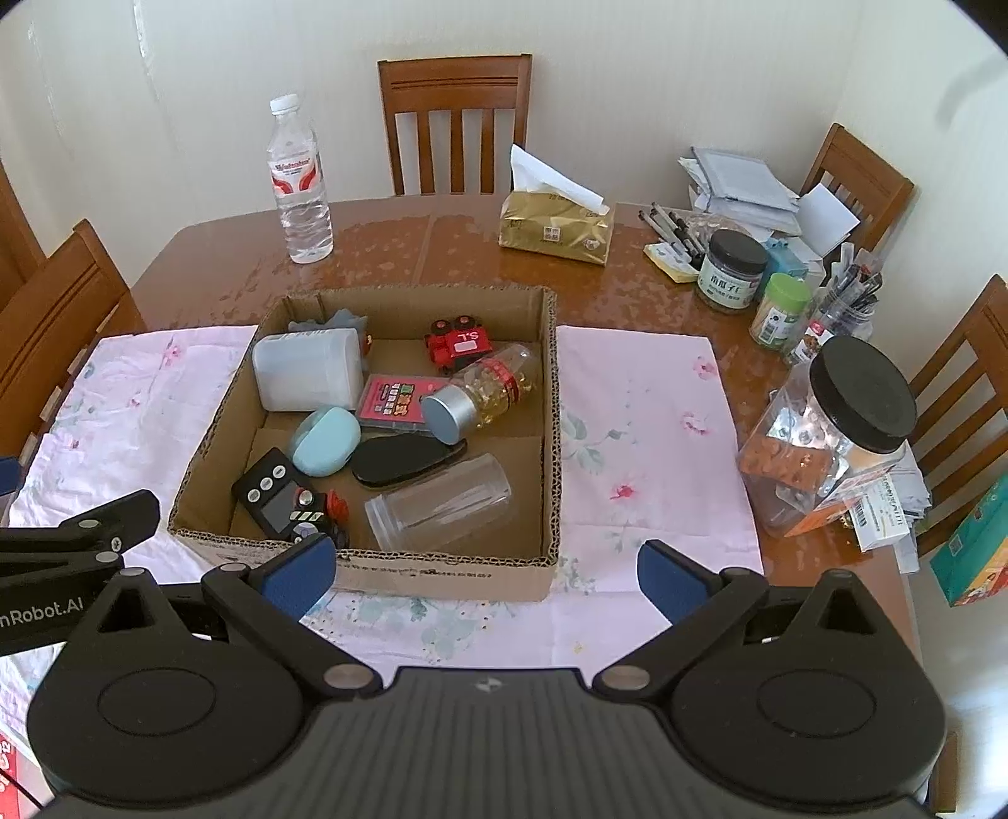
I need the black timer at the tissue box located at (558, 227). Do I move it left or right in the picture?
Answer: right
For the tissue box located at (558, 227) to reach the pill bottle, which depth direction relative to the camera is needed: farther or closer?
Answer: closer
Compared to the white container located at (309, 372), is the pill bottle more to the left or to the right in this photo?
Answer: right
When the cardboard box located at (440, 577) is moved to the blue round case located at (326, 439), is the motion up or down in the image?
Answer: up
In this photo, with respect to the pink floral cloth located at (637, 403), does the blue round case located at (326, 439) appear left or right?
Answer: left
